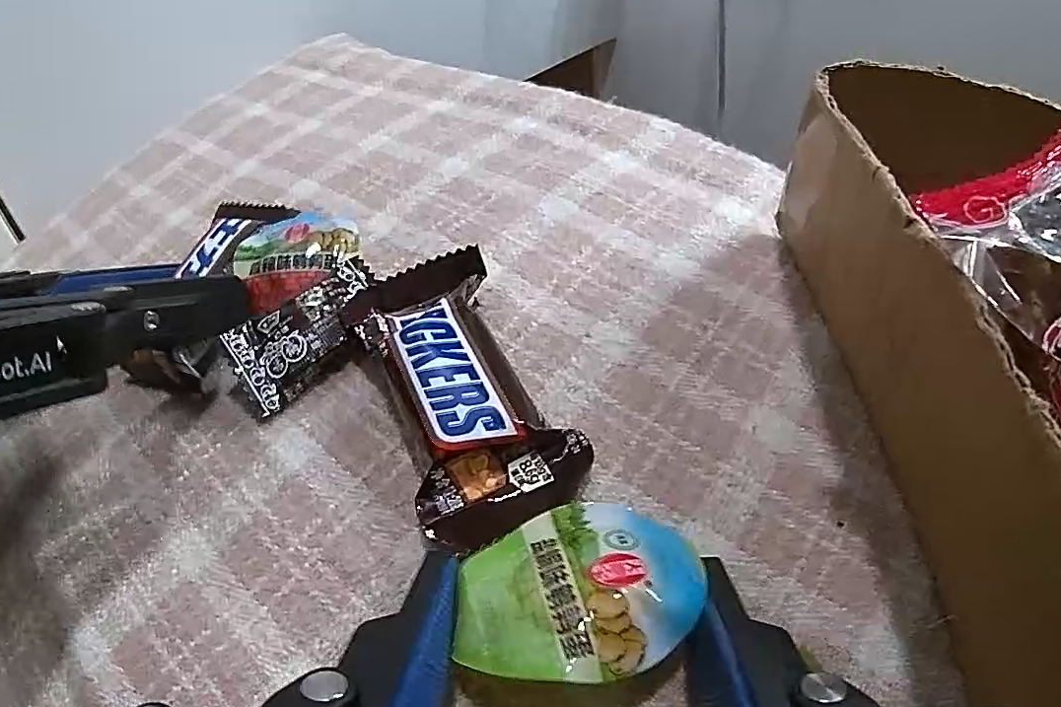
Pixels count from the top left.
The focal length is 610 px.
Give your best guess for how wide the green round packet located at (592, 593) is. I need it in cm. 5 cm
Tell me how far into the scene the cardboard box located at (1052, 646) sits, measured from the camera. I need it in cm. 7 cm
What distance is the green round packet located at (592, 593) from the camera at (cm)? 11 cm
